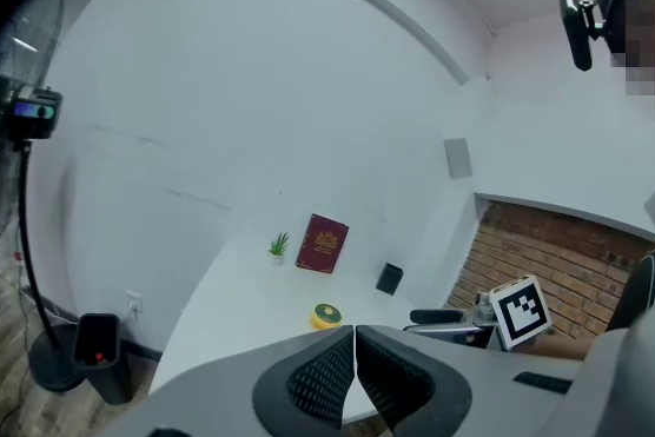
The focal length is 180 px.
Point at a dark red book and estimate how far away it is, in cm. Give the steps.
Position in the image: (322, 242)
Edges: (303, 239), (340, 251)
Span in the image = sqrt((340 - 303)**2 + (251 - 239)**2) = 39 px
True span ~ 16.0 cm
Distance = focal length * true span / span in the image = 180 * 16.0 / 39 = 73.8 cm
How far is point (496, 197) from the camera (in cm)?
76.2
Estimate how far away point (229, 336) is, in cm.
26.7
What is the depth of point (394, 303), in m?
0.708
